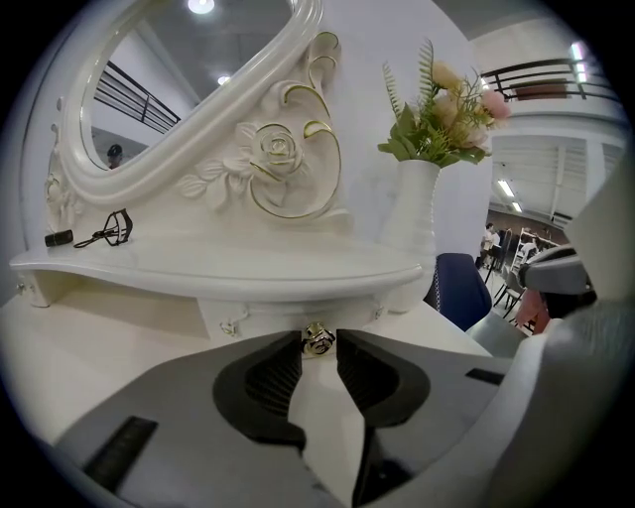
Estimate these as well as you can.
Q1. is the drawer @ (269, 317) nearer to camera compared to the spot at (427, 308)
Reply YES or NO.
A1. YES

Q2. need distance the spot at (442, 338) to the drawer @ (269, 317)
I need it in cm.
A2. 21.8

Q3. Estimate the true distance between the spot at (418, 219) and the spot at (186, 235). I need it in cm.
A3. 29.3

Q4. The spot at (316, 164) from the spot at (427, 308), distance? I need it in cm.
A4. 27.4

